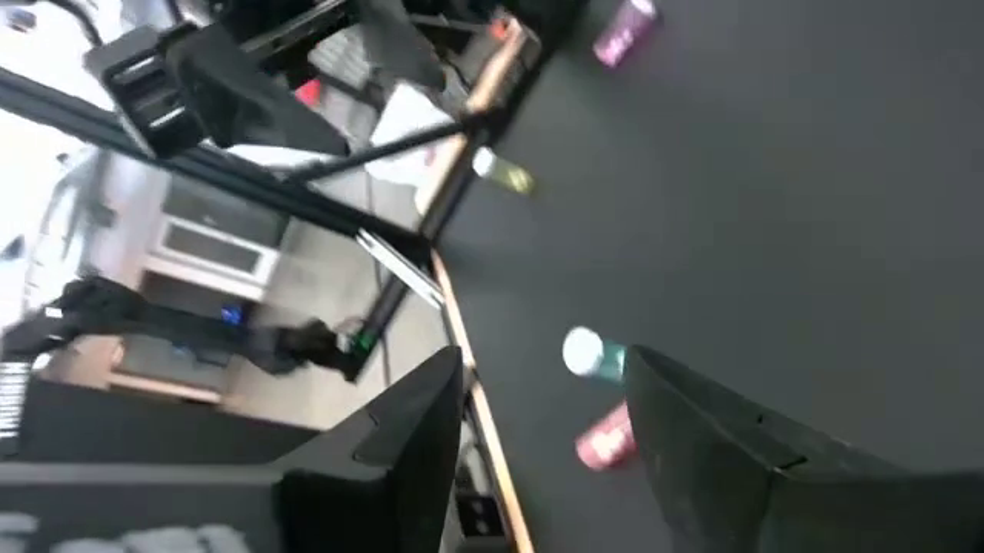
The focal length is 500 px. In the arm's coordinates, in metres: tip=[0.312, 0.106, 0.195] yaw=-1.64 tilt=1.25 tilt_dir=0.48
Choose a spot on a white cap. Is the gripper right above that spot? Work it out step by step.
White cap: pixel (581, 343)
Where the gripper would land: (943, 475)
Offset right in the picture: about -0.132 m
Offset up in the picture: about 0.095 m
Picture right, in the arm's axes = (cos(yaw), sin(yaw)) = (cos(-1.64), sin(-1.64)) = (-0.069, -0.998)
Picture up, in the arm's axes = (-sin(yaw), cos(yaw)) = (0.998, -0.069)
Move = offset right * picture right + offset up * picture up = -0.132 * (-0.069, -0.998) + 0.095 * (0.998, -0.069) = (0.104, 0.125) m
New position = tip + move = (0.312, 0.106) + (0.104, 0.125) = (0.416, 0.231) m
Distance to move = sqrt(0.104^2 + 0.125^2) = 0.163 m
Lined up (within 0.02 m)? 0.163 >= 0.02, so no
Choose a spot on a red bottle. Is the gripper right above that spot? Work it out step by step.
Red bottle: pixel (606, 444)
Where the gripper would land: (943, 475)
Offset right in the picture: about -0.164 m
Offset up in the picture: about 0.046 m
Picture right, in the arm's axes = (cos(yaw), sin(yaw)) = (cos(-1.64), sin(-1.64)) = (-0.069, -0.998)
Picture up, in the arm's axes = (-sin(yaw), cos(yaw)) = (0.998, -0.069)
Move = offset right * picture right + offset up * picture up = -0.164 * (-0.069, -0.998) + 0.046 * (0.998, -0.069) = (0.057, 0.160) m
New position = tip + move = (0.312, 0.106) + (0.057, 0.160) = (0.369, 0.266) m
Distance to move = sqrt(0.057^2 + 0.160^2) = 0.170 m
Lined up (within 0.02 m)? 0.170 >= 0.02, so no
